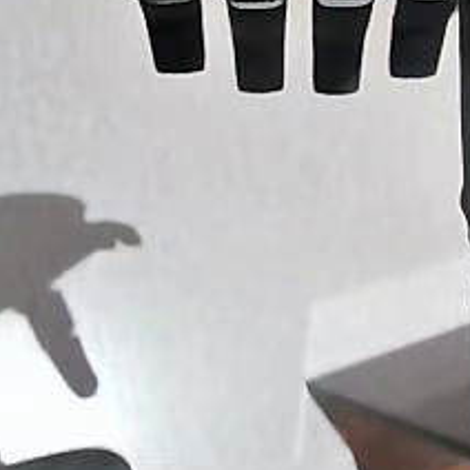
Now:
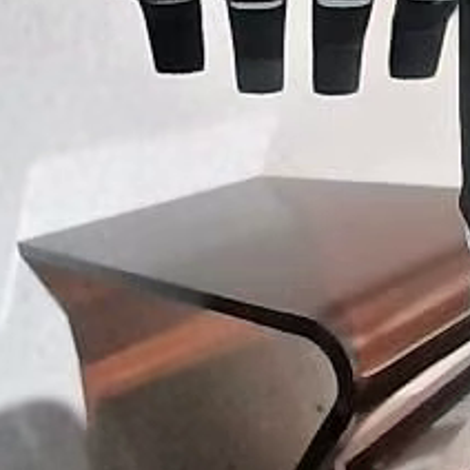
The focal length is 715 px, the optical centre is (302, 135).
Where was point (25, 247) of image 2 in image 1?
[312, 385]
